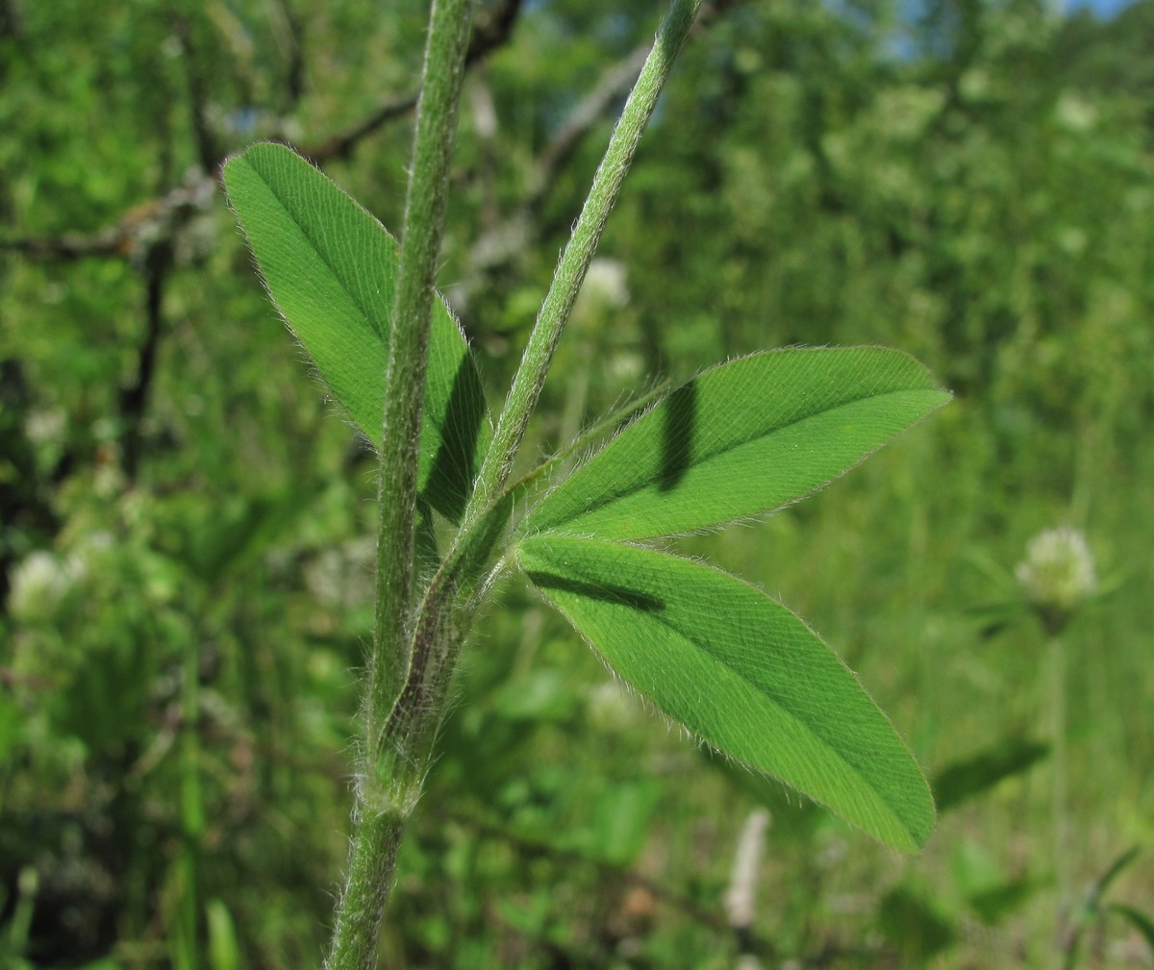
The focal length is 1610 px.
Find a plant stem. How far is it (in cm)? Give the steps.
Location: (1060, 795)
Endpoints: (1055, 635), (1064, 950)
Size in pixels = √((1064 − 1055)² + (950 − 635)²) = 315 px
Real size ≈ 8.2 cm
Depth = focal length × real size ÷ size in pixels = 1610 × 8.2 ÷ 315 = 41.9 cm
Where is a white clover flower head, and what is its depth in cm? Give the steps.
Location: (1057, 573)
Endpoints: (1054, 629), (1061, 526)
Size in pixels = √((1061 − 1054)² + (629 − 526)²) = 103 px
Real size ≈ 3.0 cm
Depth = focal length × real size ÷ size in pixels = 1610 × 3.0 ÷ 103 = 46.9 cm
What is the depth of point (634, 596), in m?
0.282
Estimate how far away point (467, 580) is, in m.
0.275
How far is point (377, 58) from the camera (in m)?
0.737
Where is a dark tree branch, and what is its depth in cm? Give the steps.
Location: (145, 357)
Endpoints: (127, 477), (163, 238)
Size in pixels = √((163 − 127)² + (477 − 238)²) = 242 px
Real size ≈ 8.5 cm
Depth = focal length × real size ÷ size in pixels = 1610 × 8.5 ÷ 242 = 56.5 cm
